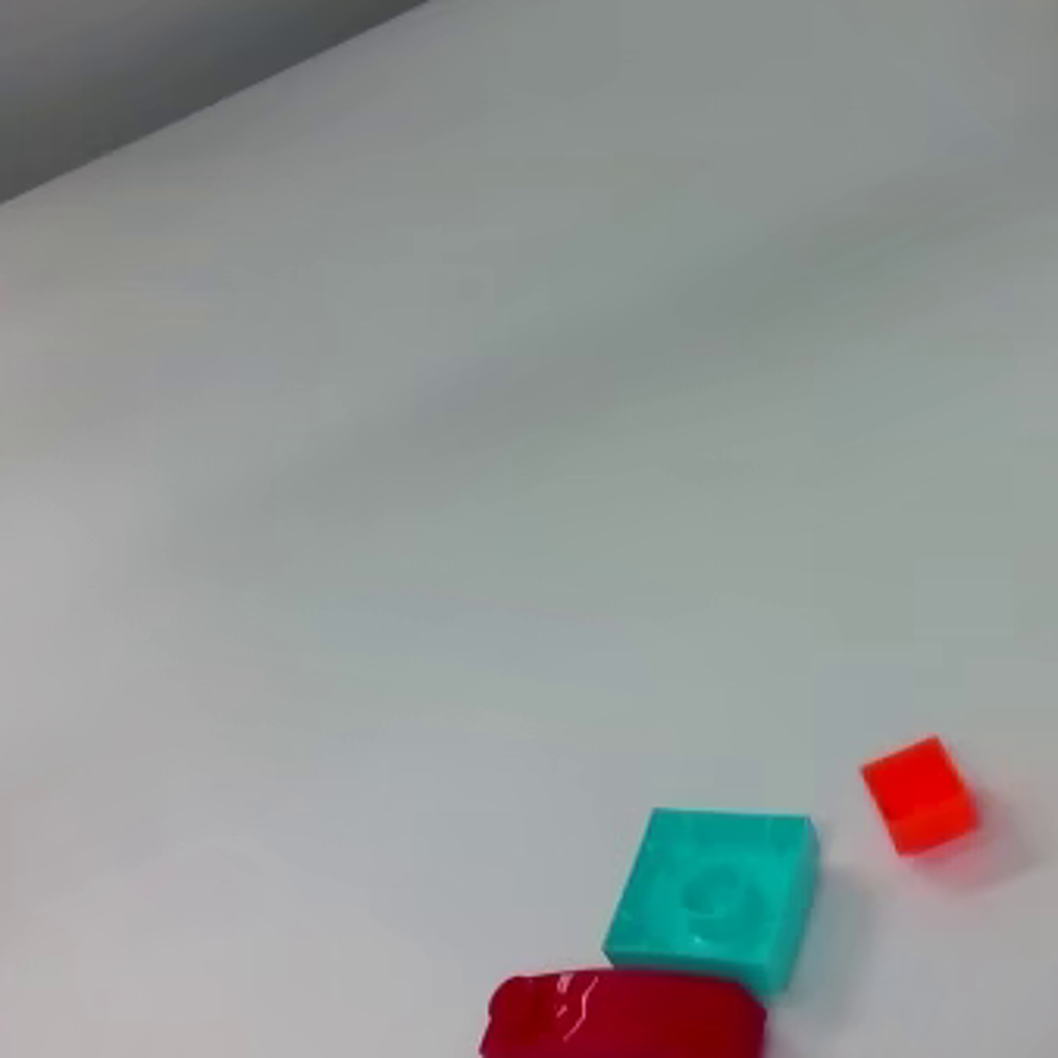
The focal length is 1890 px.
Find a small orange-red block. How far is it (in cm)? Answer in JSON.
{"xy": [915, 787], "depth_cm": 33.4}
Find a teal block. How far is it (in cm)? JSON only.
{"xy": [721, 884], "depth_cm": 33.4}
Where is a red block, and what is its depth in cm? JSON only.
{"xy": [693, 1031], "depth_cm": 31.4}
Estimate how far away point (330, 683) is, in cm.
42.6
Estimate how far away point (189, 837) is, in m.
0.405
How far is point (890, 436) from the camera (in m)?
0.422
